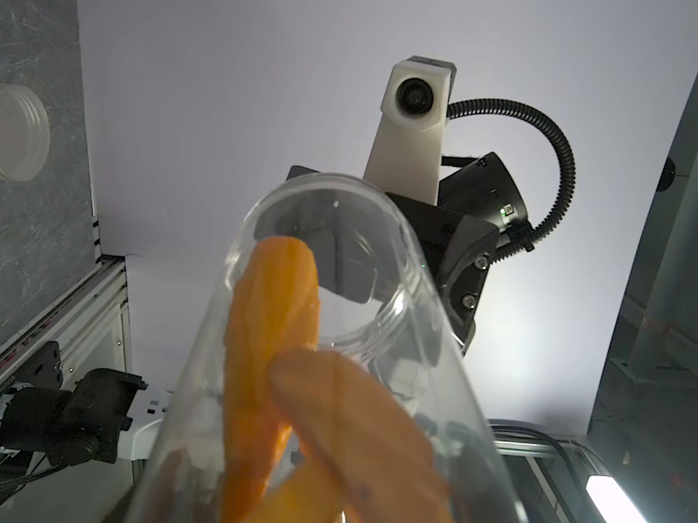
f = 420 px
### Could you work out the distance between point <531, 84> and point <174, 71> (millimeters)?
548mm

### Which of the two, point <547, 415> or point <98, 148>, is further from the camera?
point <547, 415>

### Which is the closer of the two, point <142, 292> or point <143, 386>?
point <143, 386>

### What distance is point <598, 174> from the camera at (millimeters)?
727mm

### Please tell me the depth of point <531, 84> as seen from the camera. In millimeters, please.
665mm

